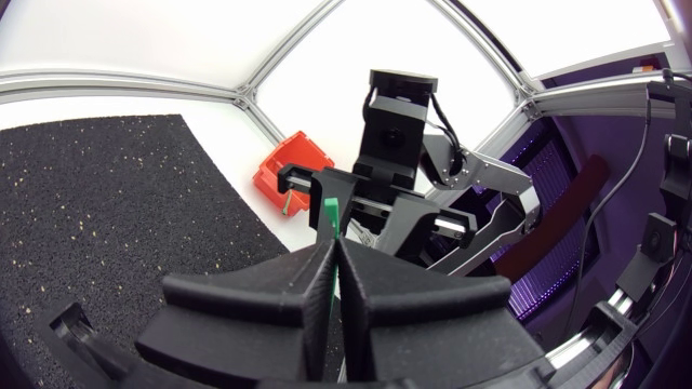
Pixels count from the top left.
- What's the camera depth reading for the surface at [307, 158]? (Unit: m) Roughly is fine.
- 0.71 m.
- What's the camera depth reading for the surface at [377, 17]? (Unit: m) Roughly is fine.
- 0.70 m.
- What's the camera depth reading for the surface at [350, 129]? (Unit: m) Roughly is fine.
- 0.79 m.
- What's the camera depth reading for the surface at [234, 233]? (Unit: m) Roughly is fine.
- 0.38 m.
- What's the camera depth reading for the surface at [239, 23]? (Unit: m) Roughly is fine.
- 0.53 m.
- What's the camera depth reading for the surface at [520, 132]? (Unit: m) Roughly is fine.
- 0.64 m.
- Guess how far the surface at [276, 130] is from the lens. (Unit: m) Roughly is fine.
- 0.83 m.
